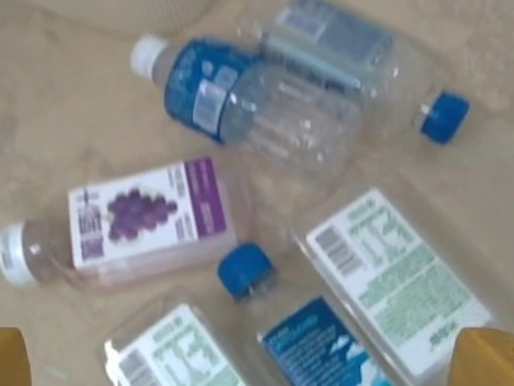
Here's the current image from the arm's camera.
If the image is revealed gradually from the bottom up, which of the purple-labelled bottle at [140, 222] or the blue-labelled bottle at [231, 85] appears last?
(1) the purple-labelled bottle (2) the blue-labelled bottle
2

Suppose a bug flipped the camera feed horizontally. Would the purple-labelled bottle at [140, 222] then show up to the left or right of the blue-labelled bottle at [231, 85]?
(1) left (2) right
2

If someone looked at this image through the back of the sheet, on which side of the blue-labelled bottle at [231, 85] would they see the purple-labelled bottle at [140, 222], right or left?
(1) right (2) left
1

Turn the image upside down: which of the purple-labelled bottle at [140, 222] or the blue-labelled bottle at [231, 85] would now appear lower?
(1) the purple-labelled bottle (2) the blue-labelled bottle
2

